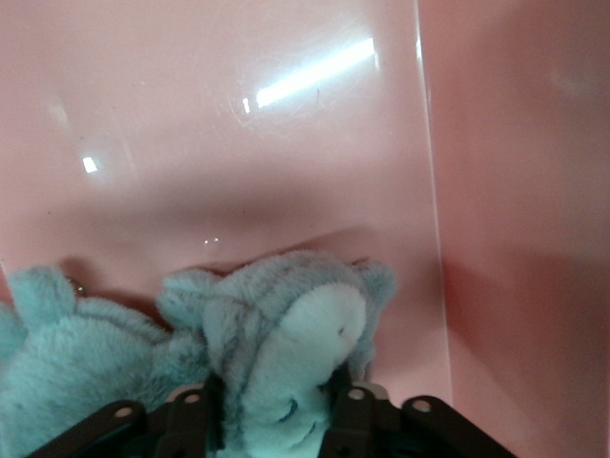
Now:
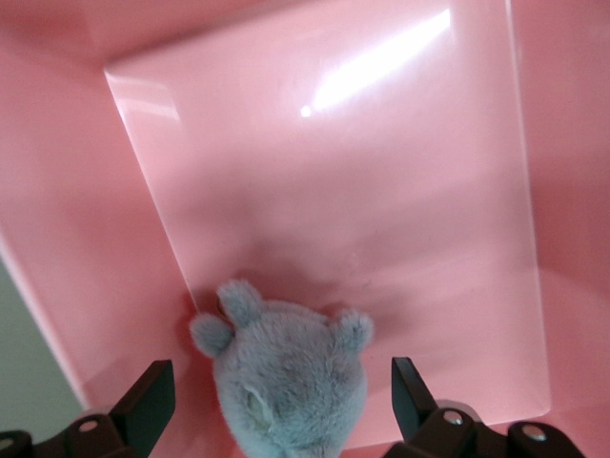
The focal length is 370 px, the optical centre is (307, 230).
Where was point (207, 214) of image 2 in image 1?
[18, 180]
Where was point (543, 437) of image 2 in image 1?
on the gripper
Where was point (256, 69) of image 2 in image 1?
out of view
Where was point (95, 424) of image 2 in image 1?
on the gripper
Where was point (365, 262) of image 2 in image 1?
[225, 260]
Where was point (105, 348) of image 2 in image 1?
out of view
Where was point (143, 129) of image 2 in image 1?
out of view
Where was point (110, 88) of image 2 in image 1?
out of view
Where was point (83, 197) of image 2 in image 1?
out of view
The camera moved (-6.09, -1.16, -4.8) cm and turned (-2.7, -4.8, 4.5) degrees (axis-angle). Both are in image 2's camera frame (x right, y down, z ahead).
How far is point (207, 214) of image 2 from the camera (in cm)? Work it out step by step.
In image 1: (18, 180)
Lens distortion: small
Without the rotation = (18, 180) rotated by (2.7, 4.8, -4.5) degrees = (60, 186)
Shift in x = 60 - 207 = -147 px
Pixels from centre = 60 - 307 = -247 px
Depth = (focal length * move right - pixels from centre * move ahead) / shift = (370 * (-6.09) - (-247) * (-4.8)) / (-147) = (-2253.3 - 1185.6) / (-147) = -3438.9 / (-147) = 23.4 cm
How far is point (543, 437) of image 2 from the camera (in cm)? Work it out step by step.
In image 1: it moves with the camera, so can't triangulate
Estimated depth ~ 9.2 cm
